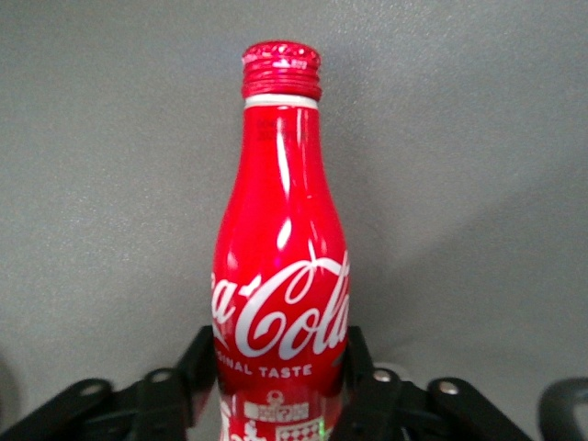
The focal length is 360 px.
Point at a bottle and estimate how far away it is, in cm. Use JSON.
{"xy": [280, 265], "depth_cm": 10.8}
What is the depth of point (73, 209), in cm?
16.4
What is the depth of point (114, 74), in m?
0.15
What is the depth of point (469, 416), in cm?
8.6
